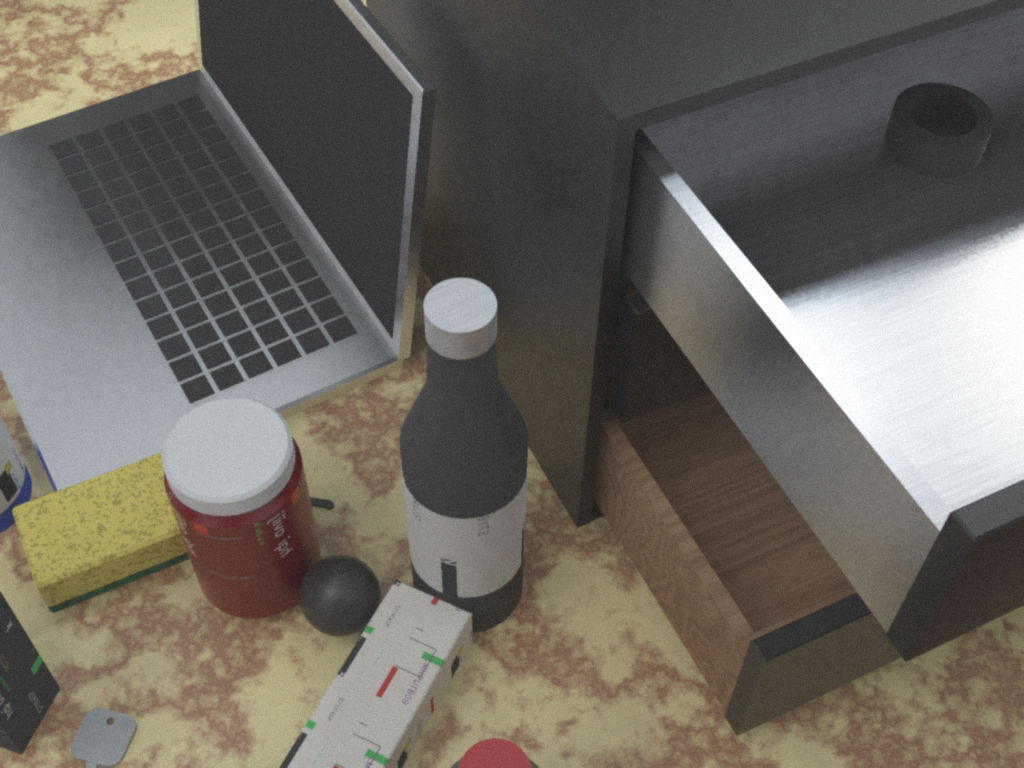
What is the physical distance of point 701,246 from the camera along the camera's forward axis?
0.50 m

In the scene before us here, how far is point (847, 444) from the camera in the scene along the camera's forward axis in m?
0.45

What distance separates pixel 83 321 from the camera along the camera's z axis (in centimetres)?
80.2

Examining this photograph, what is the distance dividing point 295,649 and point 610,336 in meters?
0.24

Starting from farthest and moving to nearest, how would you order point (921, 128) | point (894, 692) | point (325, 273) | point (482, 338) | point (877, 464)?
point (325, 273), point (894, 692), point (921, 128), point (482, 338), point (877, 464)

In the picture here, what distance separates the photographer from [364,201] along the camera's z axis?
754mm

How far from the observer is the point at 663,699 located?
2.179 ft

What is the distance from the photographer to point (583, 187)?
548 mm

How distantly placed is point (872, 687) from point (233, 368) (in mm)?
411

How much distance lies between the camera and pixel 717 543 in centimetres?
70.9

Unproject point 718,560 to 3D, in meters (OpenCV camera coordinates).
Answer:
(0.113, 0.097, 0.702)

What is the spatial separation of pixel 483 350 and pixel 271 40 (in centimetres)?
37.0

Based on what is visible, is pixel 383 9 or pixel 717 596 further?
pixel 383 9

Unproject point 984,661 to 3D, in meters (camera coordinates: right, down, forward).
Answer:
(0.251, 0.147, 0.680)

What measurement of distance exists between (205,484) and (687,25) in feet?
0.99

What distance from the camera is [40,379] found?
0.77 m

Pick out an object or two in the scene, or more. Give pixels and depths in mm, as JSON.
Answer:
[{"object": "sponge", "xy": [100, 533], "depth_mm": 686}, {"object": "jar", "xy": [241, 505], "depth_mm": 603}]

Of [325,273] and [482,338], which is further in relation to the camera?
[325,273]
